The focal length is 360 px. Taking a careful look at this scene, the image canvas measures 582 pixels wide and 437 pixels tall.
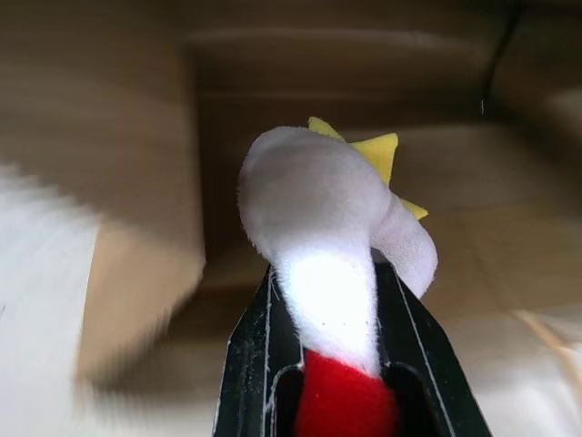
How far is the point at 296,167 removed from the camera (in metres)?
0.074

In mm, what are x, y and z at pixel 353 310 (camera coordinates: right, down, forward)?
(11, 16, 62)

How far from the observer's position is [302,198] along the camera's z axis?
0.228 feet

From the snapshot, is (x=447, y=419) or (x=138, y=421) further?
(x=138, y=421)

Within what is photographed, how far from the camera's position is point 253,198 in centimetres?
7.6

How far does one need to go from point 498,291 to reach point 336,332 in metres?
0.104

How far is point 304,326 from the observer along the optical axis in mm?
64

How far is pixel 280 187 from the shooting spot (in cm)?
7.3

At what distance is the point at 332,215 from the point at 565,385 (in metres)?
0.110

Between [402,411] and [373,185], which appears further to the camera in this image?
[373,185]

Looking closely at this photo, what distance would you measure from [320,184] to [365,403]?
39mm

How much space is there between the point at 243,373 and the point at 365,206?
4.1 cm

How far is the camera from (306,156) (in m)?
0.077

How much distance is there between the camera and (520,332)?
125 mm

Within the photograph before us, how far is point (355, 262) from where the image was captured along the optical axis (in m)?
0.065

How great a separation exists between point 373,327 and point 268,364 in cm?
1.9

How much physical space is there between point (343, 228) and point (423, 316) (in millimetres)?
22

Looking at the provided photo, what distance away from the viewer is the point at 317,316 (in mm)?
63

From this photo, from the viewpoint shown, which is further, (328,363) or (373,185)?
(373,185)

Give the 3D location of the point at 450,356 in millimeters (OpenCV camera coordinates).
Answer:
(28, 23, 61)

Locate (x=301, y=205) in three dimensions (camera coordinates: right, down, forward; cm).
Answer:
(0.3, -0.3, 6.9)
